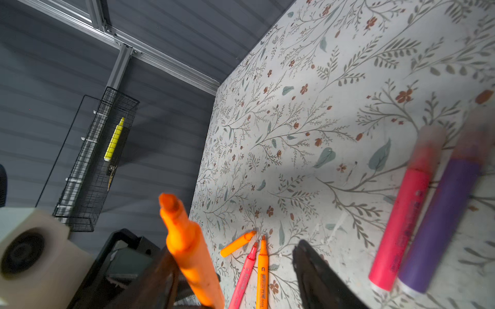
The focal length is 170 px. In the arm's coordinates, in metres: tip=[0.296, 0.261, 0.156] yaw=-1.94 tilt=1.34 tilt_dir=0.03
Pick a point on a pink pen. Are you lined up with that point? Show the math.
Pink pen: pixel (401, 214)
Going straight down, the gripper lands at: (373, 264)
Gap right in the picture ≈ 0.041 m
Gap up in the picture ≈ 0.029 m
Picture right, in the arm's axes = (cos(yaw), sin(yaw)) = (cos(-1.94), sin(-1.94)) = (-0.361, -0.933)
Picture up, in the arm's axes = (-sin(yaw), cos(yaw)) = (0.933, -0.361)
Move = gap right * picture right + gap up * picture up = 0.041 * (-0.361, -0.933) + 0.029 * (0.933, -0.361) = (0.012, -0.049) m
Goal = tip + move = (0.296, 0.261) + (0.012, -0.049) = (0.308, 0.212) m
Distance to move = sqrt(0.012^2 + (-0.049)^2) = 0.050 m
Lined up (within 0.02 m)? 0.050 >= 0.02, so no
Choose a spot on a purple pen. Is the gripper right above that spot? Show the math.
Purple pen: pixel (441, 219)
Going straight down, the gripper lands at: (373, 264)
Gap right in the picture ≈ 0.061 m
Gap up in the picture ≈ 0.020 m
Picture right, in the arm's axes = (cos(yaw), sin(yaw)) = (cos(-1.94), sin(-1.94)) = (-0.361, -0.933)
Picture up, in the arm's axes = (-sin(yaw), cos(yaw)) = (0.933, -0.361)
Move = gap right * picture right + gap up * picture up = 0.061 * (-0.361, -0.933) + 0.020 * (0.933, -0.361) = (-0.003, -0.064) m
Goal = tip + move = (0.296, 0.261) + (-0.003, -0.064) = (0.293, 0.197) m
Distance to move = sqrt((-0.003)^2 + (-0.064)^2) = 0.064 m
Lined up (within 0.02 m)? 0.064 >= 0.02, so no
